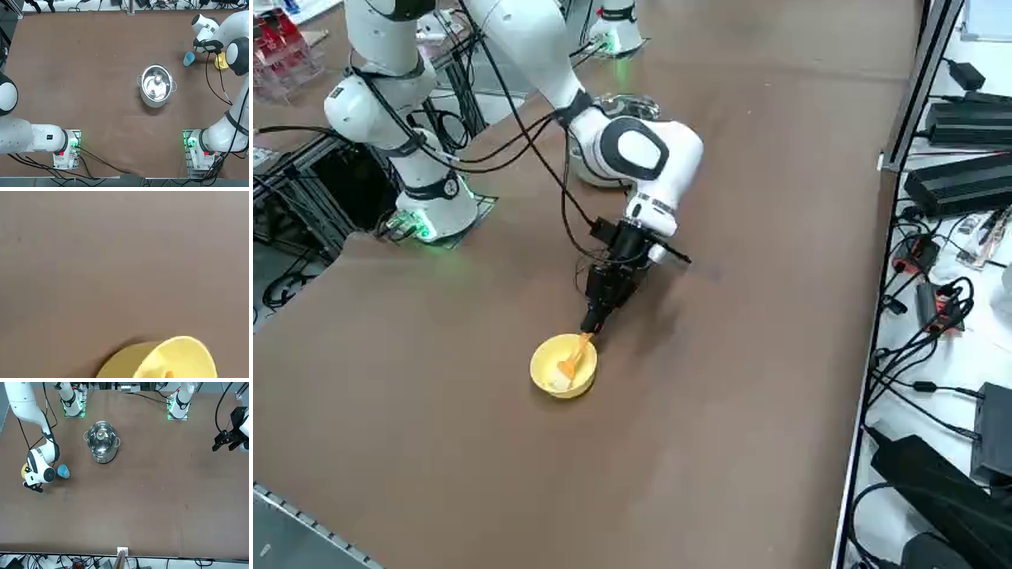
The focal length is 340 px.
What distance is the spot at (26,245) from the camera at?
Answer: It's 206 mm away.
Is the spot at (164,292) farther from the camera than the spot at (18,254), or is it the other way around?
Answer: I'd go with the spot at (164,292).
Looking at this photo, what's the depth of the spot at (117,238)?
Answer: The depth is 255 mm.
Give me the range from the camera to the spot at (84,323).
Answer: It's 232 mm away.
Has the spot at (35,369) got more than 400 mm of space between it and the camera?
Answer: No.
